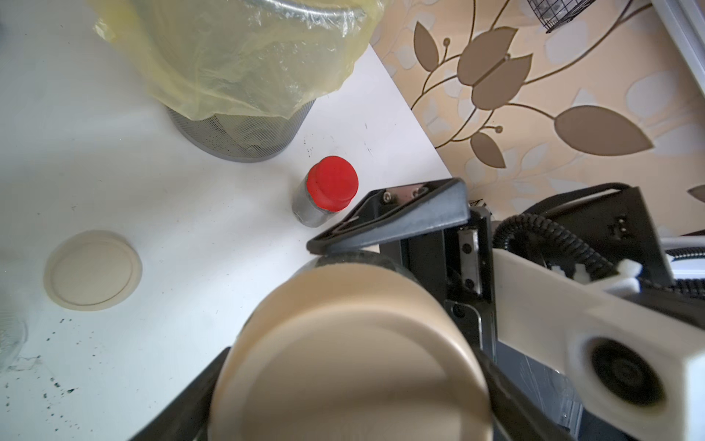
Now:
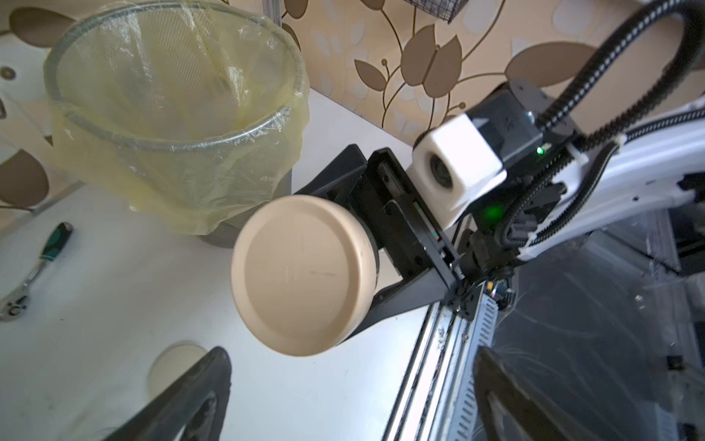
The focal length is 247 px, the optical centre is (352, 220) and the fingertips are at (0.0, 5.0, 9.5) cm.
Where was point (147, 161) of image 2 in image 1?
out of view
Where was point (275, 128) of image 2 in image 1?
[339, 29]
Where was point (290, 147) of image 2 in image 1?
[340, 66]
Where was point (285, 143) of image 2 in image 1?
[339, 57]
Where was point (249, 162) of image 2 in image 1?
[288, 54]
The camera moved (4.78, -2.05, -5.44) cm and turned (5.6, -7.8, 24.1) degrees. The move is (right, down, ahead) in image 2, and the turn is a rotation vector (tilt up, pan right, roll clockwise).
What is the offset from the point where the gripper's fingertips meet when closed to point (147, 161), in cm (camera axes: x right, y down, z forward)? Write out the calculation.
Match in image 1: out of view, so can't triangulate
Estimated depth ≈ 23.9 cm
Right of the camera ≈ -19.9 cm
Down from the camera ≈ -5.4 cm
From the fingertips = (right, down, depth) − fingertips = (-19.9, -5.4, 23.9) − (0.0, 5.0, 9.5) = (-19.9, -10.4, 14.4) cm
Between the fingers? no
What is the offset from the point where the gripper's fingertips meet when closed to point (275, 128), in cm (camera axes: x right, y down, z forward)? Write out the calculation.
Match in image 1: (339, 29)
Lens distortion: small
Corrected for the turn = (339, 29) rotated by (-5.6, 7.8, -24.1) degrees = (305, 80)
Parallax in y = 80 − 128 = -48 px
Pixels from centre = 80 − 220 = -140 px
Depth = (focal length × move down − pixels from centre × move ahead) ÷ parallax = (247 × (-2.05) − (-140) × (-5.44)) ÷ (-48) = (-506.35 − 761.6) ÷ (-48) = -1267.95 ÷ (-48) = 26.4 cm
Right of the camera ≈ -8.3 cm
Down from the camera ≈ -9.2 cm
From the fingertips = (right, down, depth) − fingertips = (-8.3, -9.2, 26.4) − (0.0, 5.0, 9.5) = (-8.3, -14.2, 16.9) cm
Between the fingers? no
